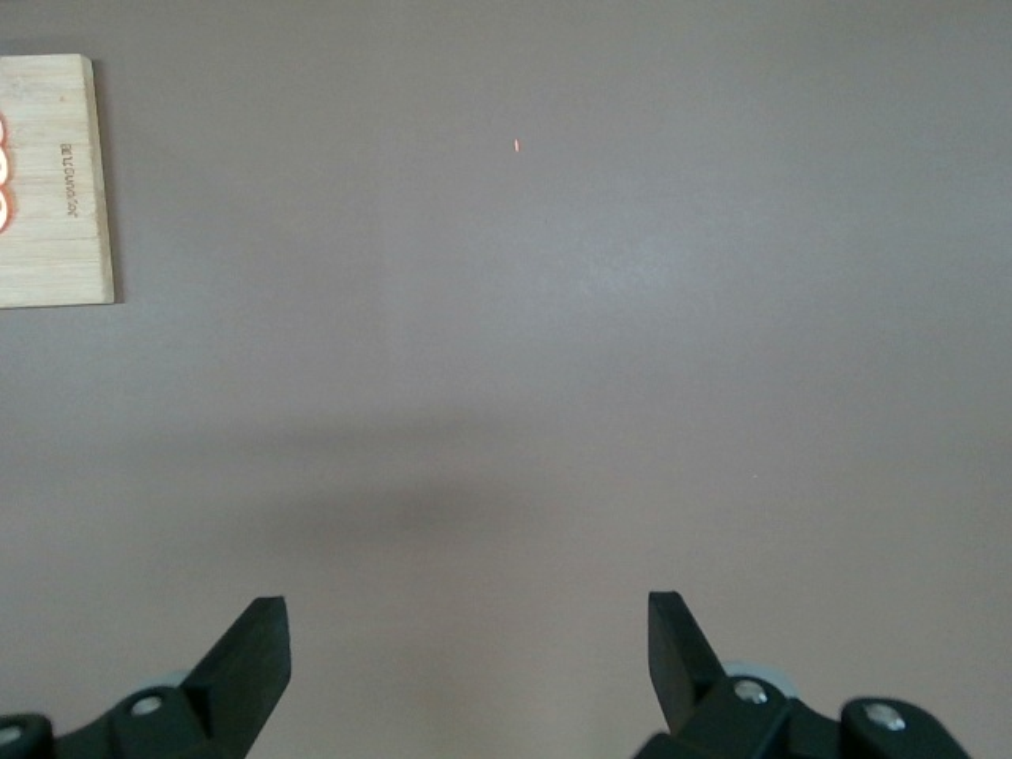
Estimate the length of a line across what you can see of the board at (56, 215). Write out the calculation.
True size ≈ 23.8 cm
Edges: (56, 56), (56, 304)
Size in the image = 304 − 56 = 248 px
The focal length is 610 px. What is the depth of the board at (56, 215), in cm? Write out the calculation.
Distance from the camera = focal length × true size / size in the image = 610 × 23.8 / 248 = 58.5 cm
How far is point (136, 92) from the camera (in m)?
0.598
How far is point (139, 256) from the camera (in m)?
0.613
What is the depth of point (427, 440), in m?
0.627
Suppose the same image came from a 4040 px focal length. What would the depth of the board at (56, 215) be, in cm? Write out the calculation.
Distance from the camera = focal length × true size / size in the image = 4040 × 23.8 / 248 = 387.7 cm
